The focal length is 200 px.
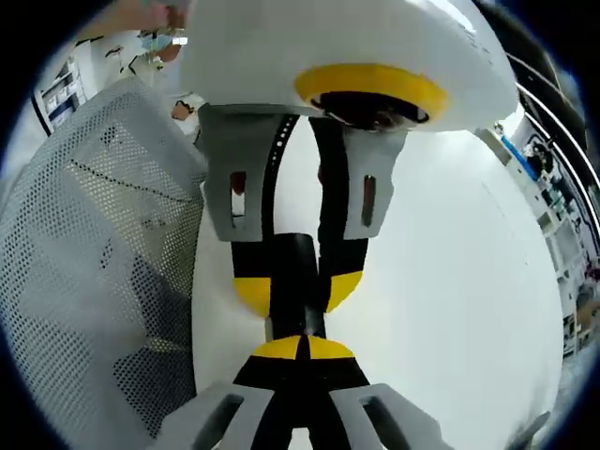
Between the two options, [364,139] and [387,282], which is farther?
[387,282]

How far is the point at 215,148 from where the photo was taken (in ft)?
0.21

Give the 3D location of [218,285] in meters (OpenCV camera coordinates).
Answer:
(-0.065, 0.037, 0.144)

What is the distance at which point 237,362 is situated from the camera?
0.12 m

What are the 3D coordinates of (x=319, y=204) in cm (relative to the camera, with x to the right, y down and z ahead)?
(1.8, -3.5, 19.7)

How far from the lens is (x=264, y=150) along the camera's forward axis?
0.229 feet

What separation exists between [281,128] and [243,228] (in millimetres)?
48

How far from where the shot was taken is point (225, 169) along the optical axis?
71 millimetres

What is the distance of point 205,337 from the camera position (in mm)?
122

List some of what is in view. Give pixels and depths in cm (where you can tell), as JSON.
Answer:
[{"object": "mesh chair", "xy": [84, 282]}, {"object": "person", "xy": [182, 108]}, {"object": "remote", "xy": [292, 262], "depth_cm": 14.5}]

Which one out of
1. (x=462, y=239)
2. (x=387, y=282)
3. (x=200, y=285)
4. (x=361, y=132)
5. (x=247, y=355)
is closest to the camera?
(x=361, y=132)

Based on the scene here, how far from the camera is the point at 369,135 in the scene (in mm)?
72

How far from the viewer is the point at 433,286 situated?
168 millimetres

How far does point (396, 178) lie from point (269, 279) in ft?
0.74

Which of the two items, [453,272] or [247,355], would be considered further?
[453,272]

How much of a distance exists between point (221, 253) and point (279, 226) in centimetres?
5.7

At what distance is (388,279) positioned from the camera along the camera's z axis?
0.545 feet

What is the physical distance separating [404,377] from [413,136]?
435 millimetres
